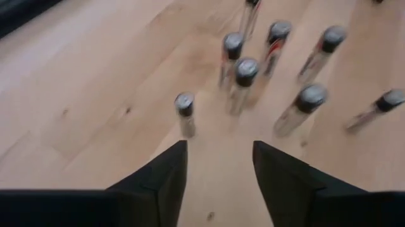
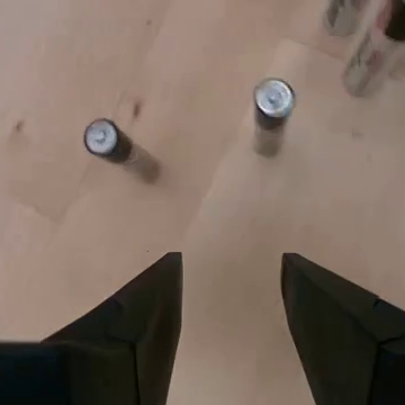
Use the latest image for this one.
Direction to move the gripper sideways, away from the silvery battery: left.
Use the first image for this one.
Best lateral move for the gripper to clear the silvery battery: left.
